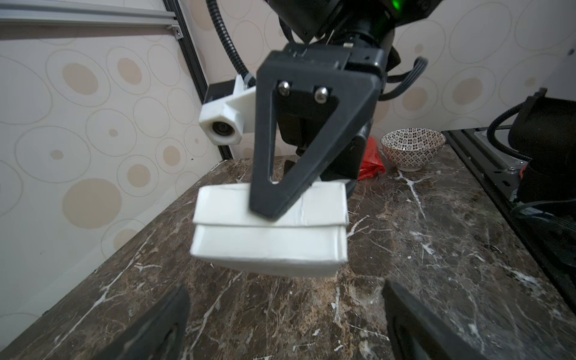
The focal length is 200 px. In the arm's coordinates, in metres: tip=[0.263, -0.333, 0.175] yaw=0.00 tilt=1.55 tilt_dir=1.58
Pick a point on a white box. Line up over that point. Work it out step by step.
White box: at (267, 249)
Where the gripper would land: (285, 292)
Gap right in the image ≈ -0.004 m
Gap up in the image ≈ 0.007 m
Image right, in the arm's axes = (cos(yaw), sin(yaw)) = (cos(0.00), sin(0.00)) = (1.000, 0.000)
Image up, in the arm's axes = (-sin(yaw), cos(yaw)) = (0.000, 1.000)
Move = gap right · image right + gap up · image up = -0.004 · (1.000, 0.000) + 0.007 · (0.000, 1.000) = (-0.004, 0.007) m
Target = tip + move = (0.263, -0.333) + (-0.004, 0.007) = (0.259, -0.326) m
Length of the move = √((-0.004)² + 0.007²) = 0.008 m
Lined up before moving (within 0.02 m)? 0.008 < 0.02, so yes
